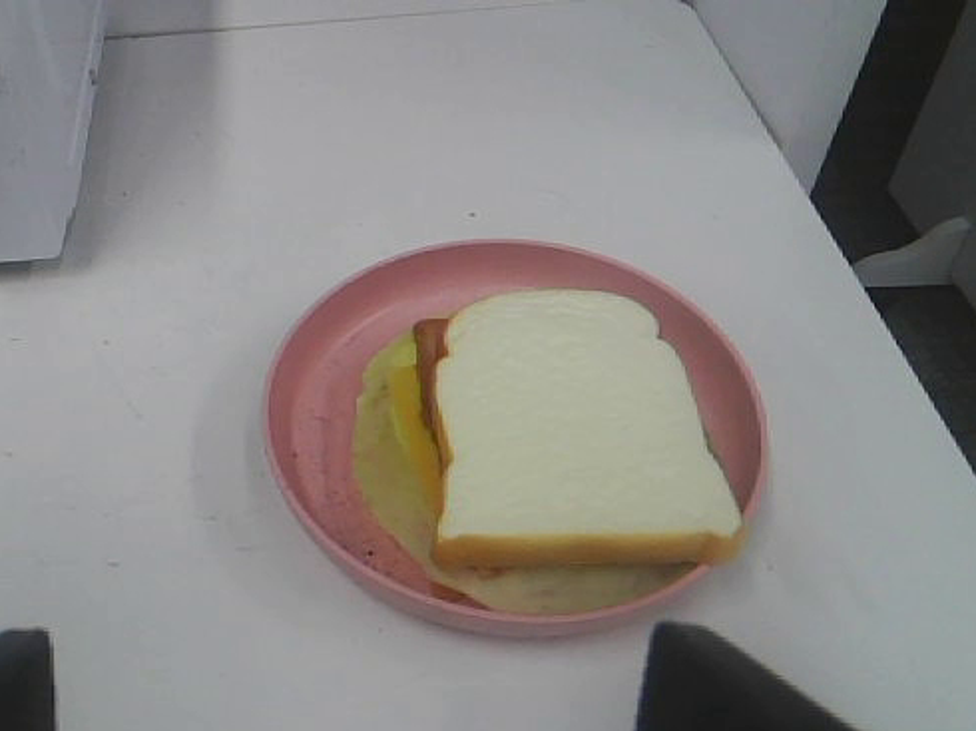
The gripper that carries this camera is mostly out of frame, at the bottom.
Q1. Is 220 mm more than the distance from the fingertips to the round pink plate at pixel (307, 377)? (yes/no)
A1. No.

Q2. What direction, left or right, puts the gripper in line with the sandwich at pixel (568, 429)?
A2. Right.

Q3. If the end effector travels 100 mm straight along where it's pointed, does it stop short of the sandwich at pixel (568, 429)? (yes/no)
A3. Yes.

